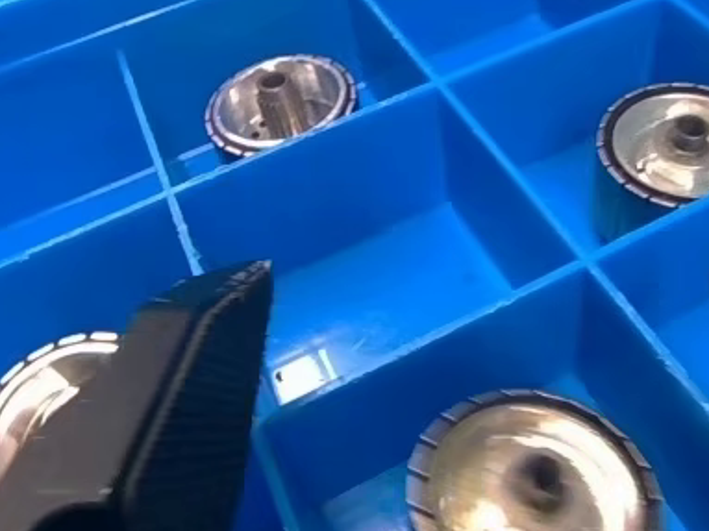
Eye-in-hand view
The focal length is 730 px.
Prompt: Compute the depth of the spot at pixel 413,152 in camera coordinates. (in cm)
Response: 15cm

Prompt: Depth to the roller at 534,504, please. (in cm)
Response: 11cm

Prompt: Give me the depth of the spot at pixel 482,256. (in cm)
Response: 16cm

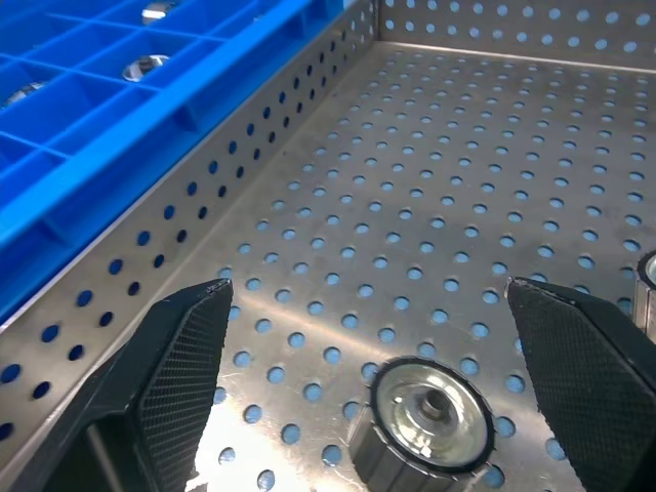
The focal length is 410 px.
Prompt: Compute the depth of the roller at 424,416 in camera coordinates. (in cm)
Response: 15cm

Prompt: Depth to the spot at pixel 378,122, please. (in cm)
Response: 32cm

Prompt: Give me the depth of the spot at pixel 187,386. (in cm)
Response: 7cm

